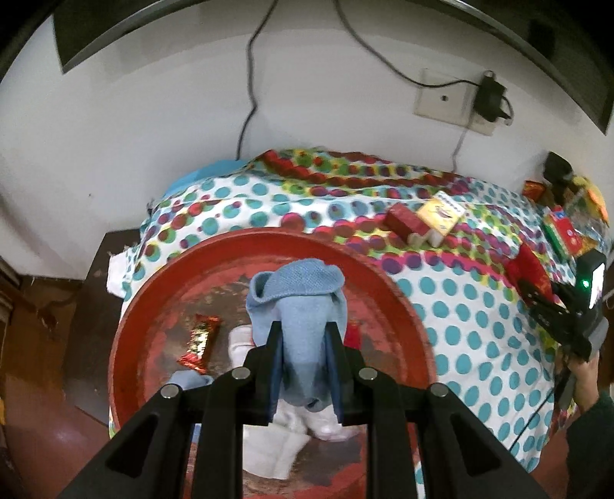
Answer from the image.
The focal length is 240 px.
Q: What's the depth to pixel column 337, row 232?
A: 31 cm
